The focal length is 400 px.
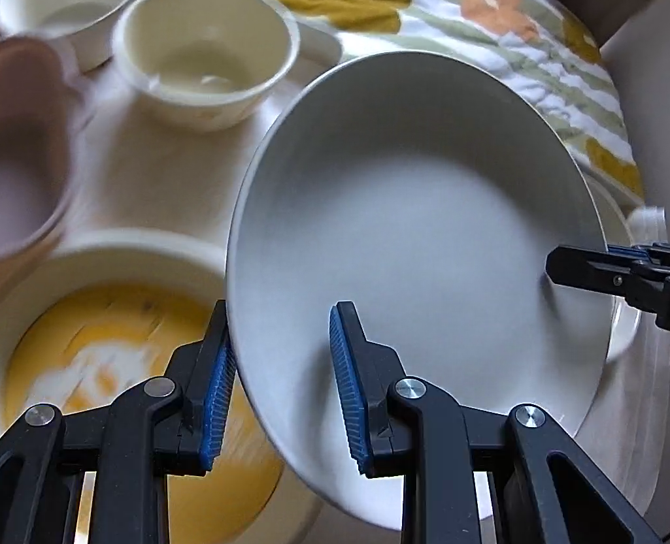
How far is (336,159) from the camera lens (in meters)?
0.135

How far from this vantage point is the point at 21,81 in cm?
17.0

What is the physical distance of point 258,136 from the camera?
254 millimetres

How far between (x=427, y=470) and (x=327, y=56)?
29.3 cm

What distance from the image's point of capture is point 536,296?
169 millimetres

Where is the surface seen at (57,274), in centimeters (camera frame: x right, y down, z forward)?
(-13.9, 0.6, 16.8)

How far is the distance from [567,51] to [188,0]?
0.998 metres

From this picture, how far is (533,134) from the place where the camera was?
0.165 meters

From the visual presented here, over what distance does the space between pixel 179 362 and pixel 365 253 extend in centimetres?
7.6

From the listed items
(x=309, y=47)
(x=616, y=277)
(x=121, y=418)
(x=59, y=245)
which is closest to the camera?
(x=121, y=418)

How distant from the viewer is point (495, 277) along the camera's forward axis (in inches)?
6.50

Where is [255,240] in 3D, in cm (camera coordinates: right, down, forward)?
(-2.3, -0.9, 11.4)

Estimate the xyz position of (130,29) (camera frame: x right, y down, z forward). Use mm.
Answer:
(-120, -142, 184)

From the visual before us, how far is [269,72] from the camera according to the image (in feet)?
0.753

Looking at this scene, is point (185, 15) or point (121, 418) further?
point (185, 15)

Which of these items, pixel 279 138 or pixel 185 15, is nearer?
pixel 279 138

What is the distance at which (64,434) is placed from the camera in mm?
65

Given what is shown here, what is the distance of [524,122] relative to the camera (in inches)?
6.43

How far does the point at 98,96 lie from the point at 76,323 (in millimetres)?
155

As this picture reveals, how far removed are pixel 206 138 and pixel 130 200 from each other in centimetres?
6.5

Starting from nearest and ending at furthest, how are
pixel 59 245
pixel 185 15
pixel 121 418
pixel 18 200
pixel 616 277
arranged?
pixel 121 418 → pixel 616 277 → pixel 59 245 → pixel 18 200 → pixel 185 15

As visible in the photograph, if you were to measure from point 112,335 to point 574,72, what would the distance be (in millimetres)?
1062

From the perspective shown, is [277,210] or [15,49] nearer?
[277,210]
